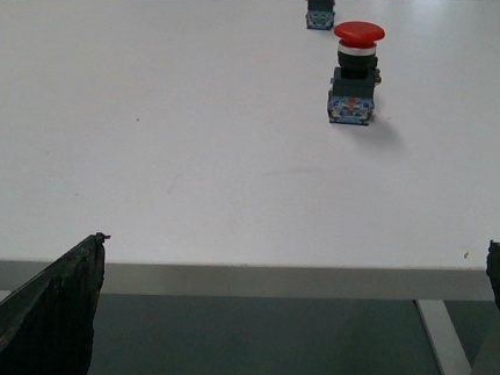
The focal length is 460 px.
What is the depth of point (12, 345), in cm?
6.7
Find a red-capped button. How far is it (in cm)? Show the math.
Pixel: (356, 34)
Edges: (337, 34), (384, 34)
Span in the image = 384 - 337 = 47 px
Actual span ≈ 3.5 cm
Depth = focal length · actual span / span in the image = 460 · 3.5 / 47 = 34.3 cm
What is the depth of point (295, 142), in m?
0.35
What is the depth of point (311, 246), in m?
0.25
